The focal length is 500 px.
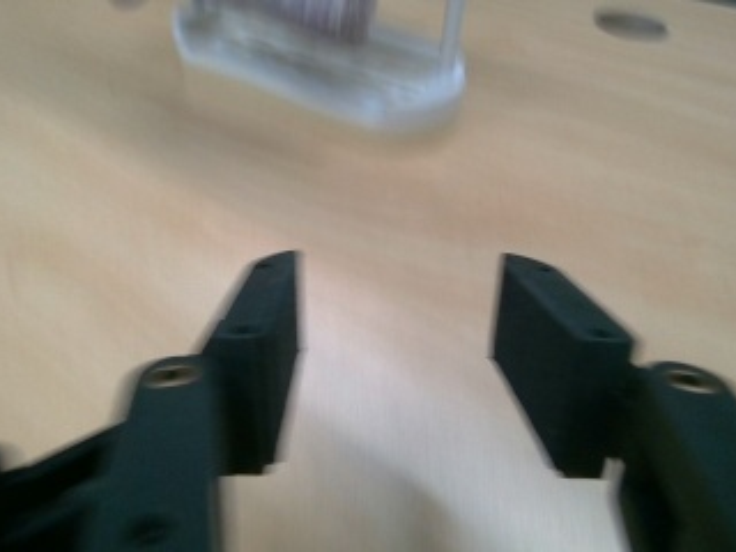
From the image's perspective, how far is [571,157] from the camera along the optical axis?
24.1cm

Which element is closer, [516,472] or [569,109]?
[516,472]

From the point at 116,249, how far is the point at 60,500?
0.148m

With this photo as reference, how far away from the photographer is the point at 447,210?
0.696ft

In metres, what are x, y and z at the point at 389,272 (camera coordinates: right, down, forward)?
(0.008, -0.001, 0.187)

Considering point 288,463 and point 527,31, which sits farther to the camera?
point 527,31

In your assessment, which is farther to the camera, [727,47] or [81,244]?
[727,47]

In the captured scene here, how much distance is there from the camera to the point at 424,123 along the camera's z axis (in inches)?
9.81

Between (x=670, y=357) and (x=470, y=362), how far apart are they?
0.068 m

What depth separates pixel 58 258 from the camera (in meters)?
0.186

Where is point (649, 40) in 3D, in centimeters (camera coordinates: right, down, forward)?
(18.6, -15.6, 33.2)

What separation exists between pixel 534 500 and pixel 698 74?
291mm

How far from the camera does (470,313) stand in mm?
177

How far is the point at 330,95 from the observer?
9.81 inches

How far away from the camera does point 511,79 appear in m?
0.290

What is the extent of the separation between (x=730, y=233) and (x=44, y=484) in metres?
0.248

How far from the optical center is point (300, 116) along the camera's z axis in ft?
0.832
